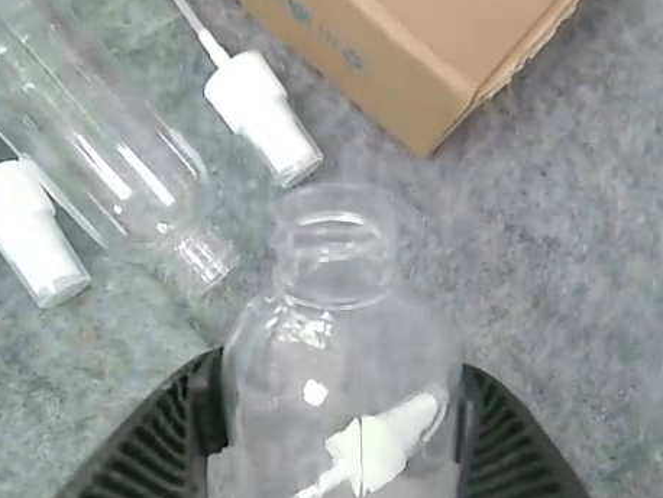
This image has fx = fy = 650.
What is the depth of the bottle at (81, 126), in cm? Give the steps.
True size ≈ 4.0 cm
Edges: (36, 167), (125, 87)
Size in pixels = √((125 - 36)² + (167 - 87)²) = 120 px
Depth = focal length · true size / size in pixels = 650 · 4.0 / 120 = 21.7 cm
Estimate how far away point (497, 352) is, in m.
0.224
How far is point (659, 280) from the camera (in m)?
0.236
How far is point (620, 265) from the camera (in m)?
0.235
